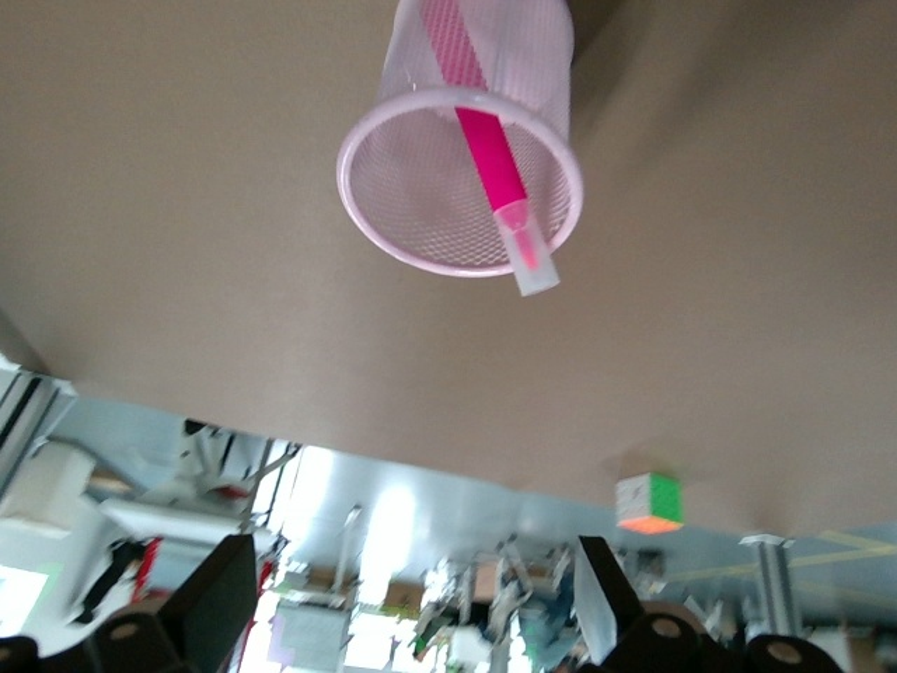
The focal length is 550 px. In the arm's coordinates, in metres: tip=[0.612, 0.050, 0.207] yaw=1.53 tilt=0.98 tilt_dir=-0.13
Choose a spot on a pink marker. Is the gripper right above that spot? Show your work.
Pink marker: at (491, 156)
Going straight down, the gripper lands at: (485, 104)
Gap right in the picture ≈ 0.008 m
Gap up in the picture ≈ 0.037 m (as if seen from straight overhead; perspective puts the point's pixel below the landing spot)
Picture right, in the arm's axes = (cos(yaw), sin(yaw)) = (cos(1.53), sin(1.53)) = (0.041, 0.999)
Picture up, in the arm's axes = (-sin(yaw), cos(yaw)) = (-0.999, 0.041)
Move = gap right × picture right + gap up × picture up = 0.008 × (0.041, 0.999) + 0.037 × (-0.999, 0.041) = (-0.037, 0.010) m
Target = tip + move = (0.612, 0.050) + (-0.037, 0.010) = (0.575, 0.060) m
Distance to move = √((-0.037)² + 0.010²) = 0.038 m
Lined up (within 0.02 m)? 0.038 ≥ 0.02, so no
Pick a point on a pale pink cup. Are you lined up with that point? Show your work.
Pale pink cup: at (449, 168)
Going straight down, the gripper lands at: (485, 104)
Gap right in the picture ≈ -0.012 m
Gap up in the picture ≈ -0.002 m
Picture right, in the arm's axes = (cos(yaw), sin(yaw)) = (cos(1.53), sin(1.53)) = (0.041, 0.999)
Picture up, in the arm's axes = (-sin(yaw), cos(yaw)) = (-0.999, 0.041)
Move = gap right × picture right + gap up × picture up = -0.012 × (0.041, 0.999) + (-0.002) × (-0.999, 0.041) = (0.002, -0.012) m
Target = tip + move = (0.612, 0.050) + (0.002, -0.012) = (0.614, 0.038) m
Distance to move = √(0.002² + (-0.012)²) = 0.012 m
Lined up (within 0.02 m)? 0.012 < 0.02, so yes
